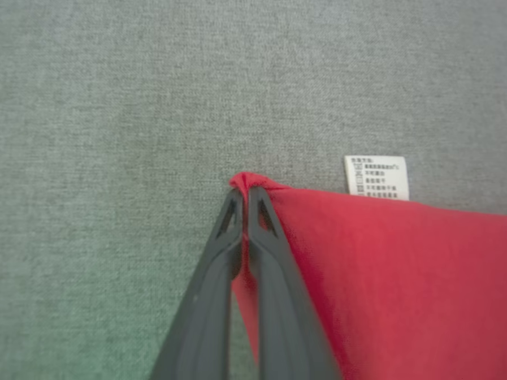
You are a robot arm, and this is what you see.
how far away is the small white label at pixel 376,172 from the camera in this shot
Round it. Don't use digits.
Eleven centimetres
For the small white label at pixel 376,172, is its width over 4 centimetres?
No
